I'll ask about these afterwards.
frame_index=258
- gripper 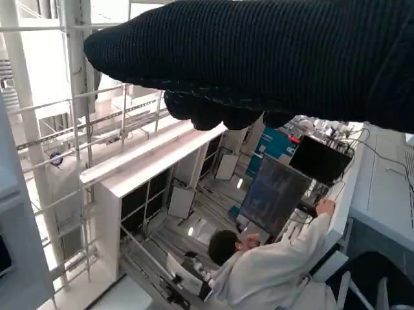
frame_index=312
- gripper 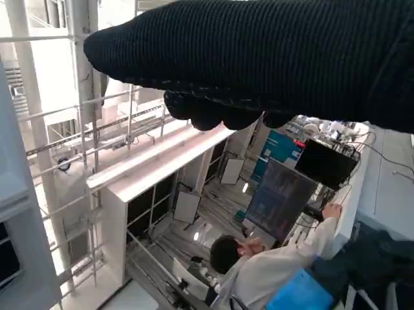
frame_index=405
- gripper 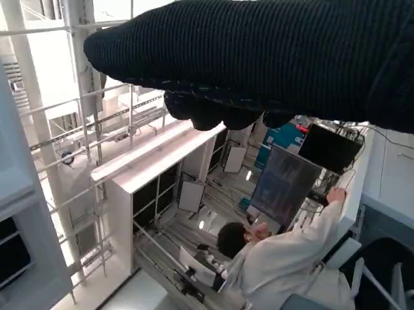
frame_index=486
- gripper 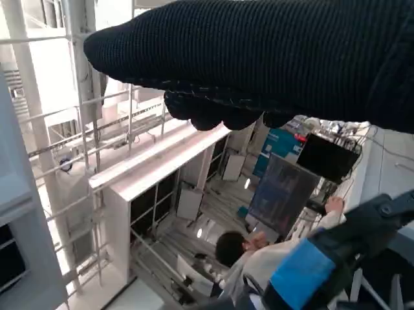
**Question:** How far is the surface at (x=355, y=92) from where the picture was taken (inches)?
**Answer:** 2.2 in

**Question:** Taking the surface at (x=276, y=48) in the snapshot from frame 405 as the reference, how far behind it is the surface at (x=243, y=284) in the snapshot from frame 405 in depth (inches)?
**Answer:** 43.9 in

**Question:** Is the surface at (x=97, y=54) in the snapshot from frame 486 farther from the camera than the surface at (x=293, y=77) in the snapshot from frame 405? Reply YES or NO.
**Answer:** YES

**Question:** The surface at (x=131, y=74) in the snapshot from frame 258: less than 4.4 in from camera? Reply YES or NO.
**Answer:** YES

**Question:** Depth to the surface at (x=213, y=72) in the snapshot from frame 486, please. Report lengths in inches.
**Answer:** 2.6 in

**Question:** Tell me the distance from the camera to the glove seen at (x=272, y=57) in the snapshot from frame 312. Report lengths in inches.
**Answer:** 2.4 in

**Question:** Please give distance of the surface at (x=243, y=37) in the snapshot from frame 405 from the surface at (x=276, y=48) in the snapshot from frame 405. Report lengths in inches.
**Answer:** 0.3 in

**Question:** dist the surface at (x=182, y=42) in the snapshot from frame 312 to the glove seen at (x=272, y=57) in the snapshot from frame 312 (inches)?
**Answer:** 0.9 in

